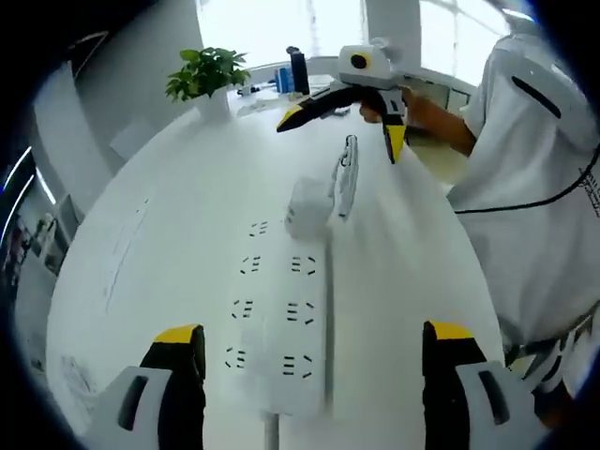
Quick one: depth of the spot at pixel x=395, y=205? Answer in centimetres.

25.0 cm.

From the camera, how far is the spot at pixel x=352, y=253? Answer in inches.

8.4 in.

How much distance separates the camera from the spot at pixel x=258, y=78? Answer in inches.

54.0 in.

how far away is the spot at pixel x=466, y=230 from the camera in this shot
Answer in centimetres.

21.2 cm.

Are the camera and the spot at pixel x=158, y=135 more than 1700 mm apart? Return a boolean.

False

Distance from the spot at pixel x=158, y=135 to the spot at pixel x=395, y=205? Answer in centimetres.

124.8 cm.

